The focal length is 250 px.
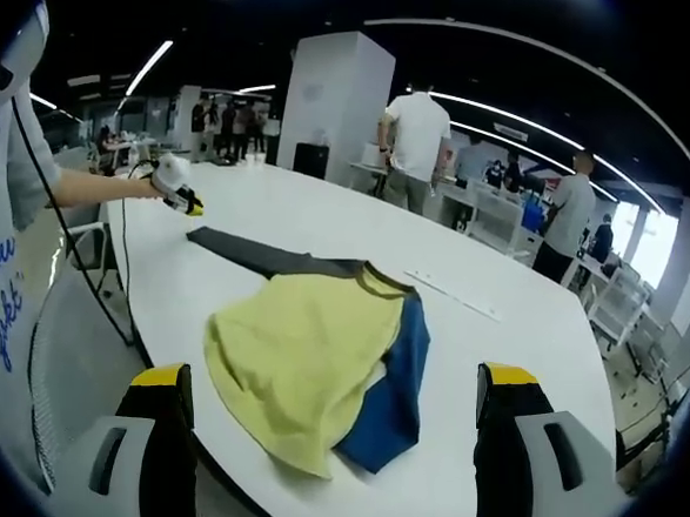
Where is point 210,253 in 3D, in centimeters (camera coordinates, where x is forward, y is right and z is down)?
(52.4, -31.3, -1.3)

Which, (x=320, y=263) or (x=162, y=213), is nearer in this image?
(x=320, y=263)

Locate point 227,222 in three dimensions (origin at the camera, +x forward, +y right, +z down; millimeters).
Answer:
(683, -352, -108)

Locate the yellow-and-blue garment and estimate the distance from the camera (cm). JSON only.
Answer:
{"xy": [315, 370], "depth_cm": 31.3}

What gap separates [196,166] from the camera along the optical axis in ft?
4.49

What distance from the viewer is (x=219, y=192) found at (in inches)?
36.55

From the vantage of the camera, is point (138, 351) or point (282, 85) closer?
point (138, 351)

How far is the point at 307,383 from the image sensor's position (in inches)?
11.49

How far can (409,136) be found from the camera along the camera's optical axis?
1.83 meters

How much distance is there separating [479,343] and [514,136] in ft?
20.40

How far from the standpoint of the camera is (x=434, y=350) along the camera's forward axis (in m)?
0.40

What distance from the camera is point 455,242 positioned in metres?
0.94

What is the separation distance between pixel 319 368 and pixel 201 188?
3.214ft

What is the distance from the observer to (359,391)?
29.3 centimetres

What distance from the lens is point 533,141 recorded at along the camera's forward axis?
160.78 inches

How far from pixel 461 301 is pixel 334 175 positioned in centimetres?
271.4

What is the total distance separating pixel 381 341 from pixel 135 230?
713 millimetres

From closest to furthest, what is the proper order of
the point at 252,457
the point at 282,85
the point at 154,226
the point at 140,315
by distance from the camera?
the point at 252,457, the point at 140,315, the point at 154,226, the point at 282,85
